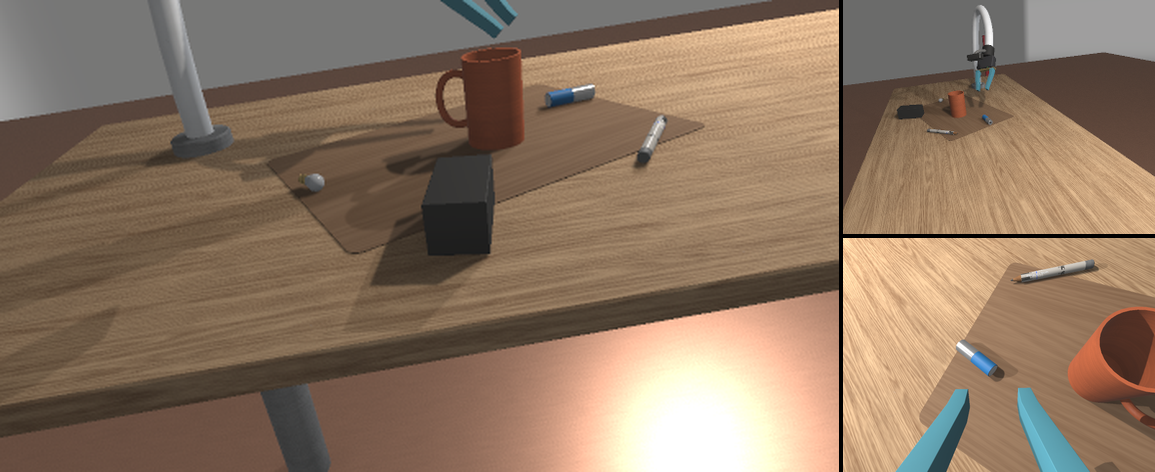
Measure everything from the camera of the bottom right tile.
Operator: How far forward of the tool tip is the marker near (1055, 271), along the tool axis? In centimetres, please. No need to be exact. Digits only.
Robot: 21
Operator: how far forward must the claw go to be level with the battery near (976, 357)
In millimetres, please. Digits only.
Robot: 121
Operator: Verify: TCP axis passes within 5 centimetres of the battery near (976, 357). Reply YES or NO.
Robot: YES
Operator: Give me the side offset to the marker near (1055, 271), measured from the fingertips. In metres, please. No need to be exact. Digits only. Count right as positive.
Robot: 0.10
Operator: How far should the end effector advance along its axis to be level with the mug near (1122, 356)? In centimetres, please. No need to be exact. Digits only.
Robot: 8
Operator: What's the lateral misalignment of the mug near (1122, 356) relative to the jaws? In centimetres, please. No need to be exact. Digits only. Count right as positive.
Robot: 16
